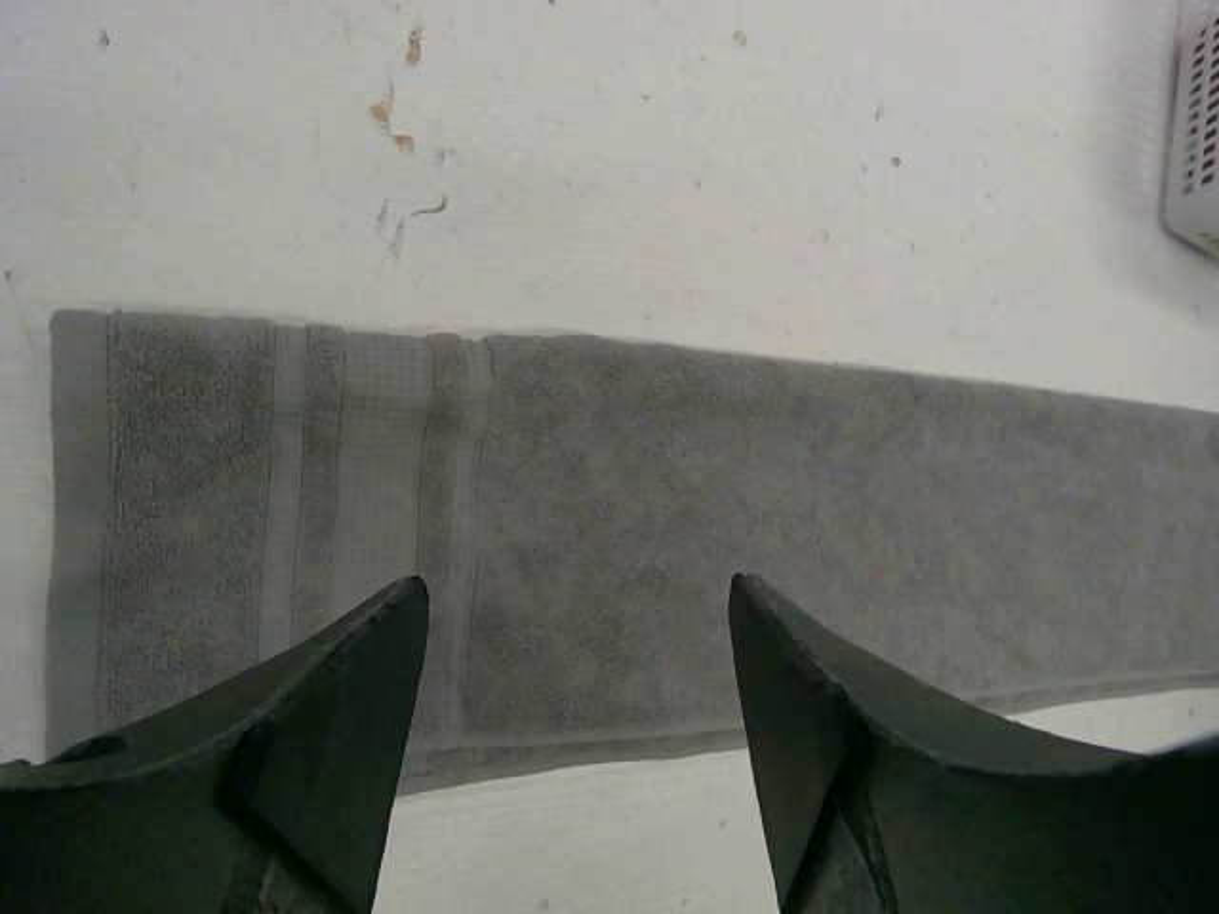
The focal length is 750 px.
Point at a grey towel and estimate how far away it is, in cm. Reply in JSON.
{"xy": [1010, 541], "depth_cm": 41.5}
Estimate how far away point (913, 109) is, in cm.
40.9
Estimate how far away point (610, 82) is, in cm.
33.4
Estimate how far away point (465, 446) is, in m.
0.295
